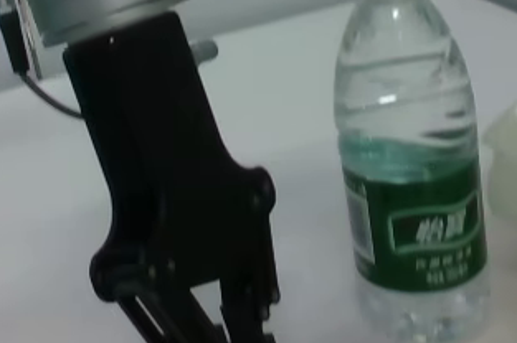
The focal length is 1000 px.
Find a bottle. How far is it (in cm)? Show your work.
Pixel: (403, 104)
Edges: (339, 145), (476, 128)
Size in the image = √((476 − 339)² + (145 − 128)²) = 138 px
Physical size ≈ 5.8 cm
Depth = focal length × physical size ÷ size in the image = 1000 × 5.8 ÷ 138 = 42.0 cm
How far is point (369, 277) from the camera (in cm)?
44.6
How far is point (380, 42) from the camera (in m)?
0.41
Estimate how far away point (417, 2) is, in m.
0.41
